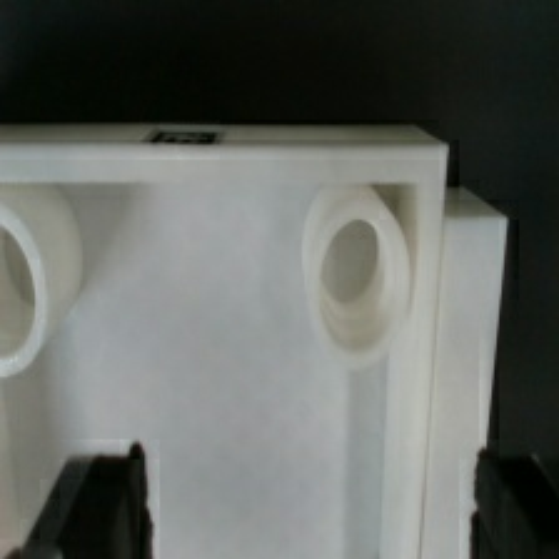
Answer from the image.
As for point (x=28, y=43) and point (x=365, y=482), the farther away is point (x=365, y=482).
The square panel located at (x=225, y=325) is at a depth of 158 mm.
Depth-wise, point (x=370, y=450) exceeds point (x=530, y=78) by 23 mm.
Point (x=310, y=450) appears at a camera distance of 169 mm.
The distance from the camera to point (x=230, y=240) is 152 mm.
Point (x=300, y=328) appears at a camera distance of 159 mm.
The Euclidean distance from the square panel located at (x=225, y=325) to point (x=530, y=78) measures 127 mm.
